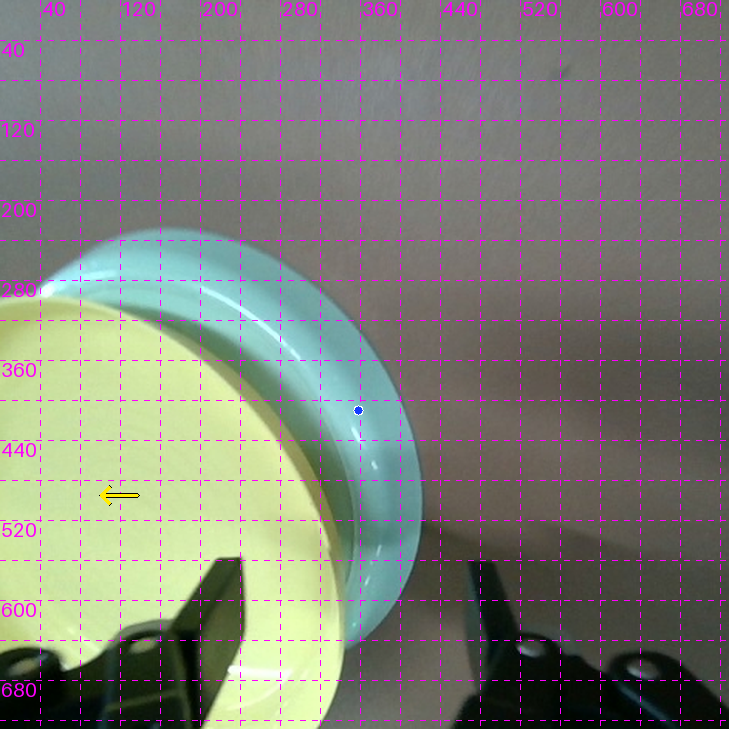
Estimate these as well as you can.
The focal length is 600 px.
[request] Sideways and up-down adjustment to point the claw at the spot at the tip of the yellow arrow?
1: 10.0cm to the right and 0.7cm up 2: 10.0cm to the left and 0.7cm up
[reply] 2
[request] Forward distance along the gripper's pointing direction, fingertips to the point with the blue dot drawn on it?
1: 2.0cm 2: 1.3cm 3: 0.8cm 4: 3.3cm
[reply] 4
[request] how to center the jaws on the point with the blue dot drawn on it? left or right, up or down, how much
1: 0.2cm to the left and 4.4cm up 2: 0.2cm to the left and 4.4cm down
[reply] 1
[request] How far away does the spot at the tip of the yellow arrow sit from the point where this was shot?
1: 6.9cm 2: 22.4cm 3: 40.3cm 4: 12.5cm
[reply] 2
